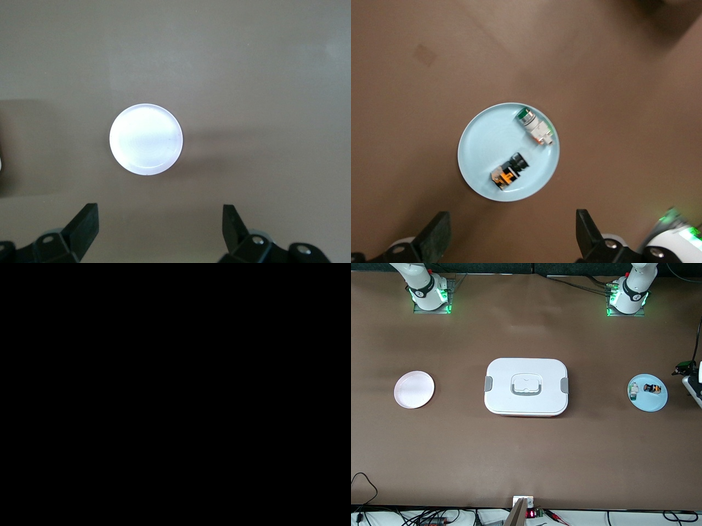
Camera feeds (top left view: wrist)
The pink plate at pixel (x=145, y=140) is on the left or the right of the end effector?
left

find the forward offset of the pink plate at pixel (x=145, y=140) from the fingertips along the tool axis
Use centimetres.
39.0 cm

